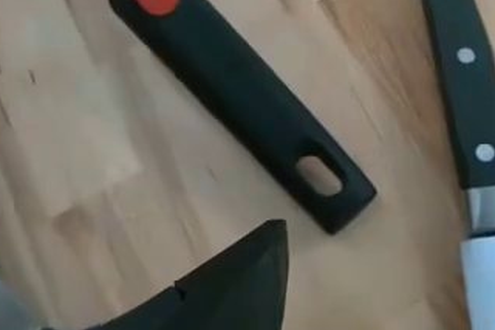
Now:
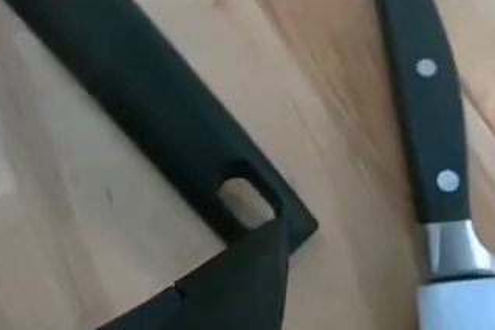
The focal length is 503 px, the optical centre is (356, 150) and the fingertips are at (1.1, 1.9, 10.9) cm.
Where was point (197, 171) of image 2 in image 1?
[277, 151]
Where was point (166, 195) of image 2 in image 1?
[254, 170]
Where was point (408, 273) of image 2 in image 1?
[454, 229]
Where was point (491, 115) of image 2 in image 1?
out of view
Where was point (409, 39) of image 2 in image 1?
[450, 31]
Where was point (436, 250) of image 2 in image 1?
[477, 210]
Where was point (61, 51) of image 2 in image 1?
[170, 61]
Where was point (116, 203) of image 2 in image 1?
[217, 177]
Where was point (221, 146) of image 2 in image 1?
[296, 130]
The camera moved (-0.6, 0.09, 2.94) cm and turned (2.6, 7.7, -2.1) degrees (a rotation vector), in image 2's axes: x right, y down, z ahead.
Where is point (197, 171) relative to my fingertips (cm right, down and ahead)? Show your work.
Same point in image 1: (277, 151)
Lens distortion: small
With the camera's turn undone = (277, 151) rotated by (-2.6, -7.7, 2.1) degrees = (205, 170)
Disparity in x = 205 - 197 = 8 px, too small to triangulate
Depth ~ 13.3 cm
Right of the camera = (x - centre x) * depth / focal length = (197 - 356) * 13.3 / 503 = -4.2 cm
Down from the camera = (y - centre y) * depth / focal length = (171 - 150) * 13.3 / 503 = 0.6 cm
Offset = (right, down, depth) - fingertips = (-4.2, 0.6, 13.3) - (1.1, 1.9, 10.9) = (-5.3, -1.3, 2.4) cm
If I closed now, would that point be between the fingertips? no
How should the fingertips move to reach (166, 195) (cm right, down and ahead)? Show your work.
Same point in image 1: (254, 170)
Lens distortion: small
With the camera's turn undone = (254, 170) rotated by (-2.6, -7.7, 2.1) degrees = (180, 189)
Disparity in x = 180 - 166 = 14 px
Pixels from centre = 180 - 356 = -176 px
Depth = (focal length * move right - pixels from centre * move ahead) / disparity = (503 * (-0.6) - (-176) * 2.94) / 14 = (-301.8 - (-517.44)) / 14 = 215.64 / 14 = 15.4 cm
Right of the camera = (x - centre x) * depth / focal length = (166 - 356) * 15.4 / 503 = -5.8 cm
Down from the camera = (y - centre y) * depth / focal length = (195 - 150) * 15.4 / 503 = 1.4 cm
Offset = (right, down, depth) - fingertips = (-5.8, 1.4, 15.4) - (1.1, 1.9, 10.9) = (-6.9, -0.5, 4.5) cm
If I closed now, would that point be between the fingertips? no
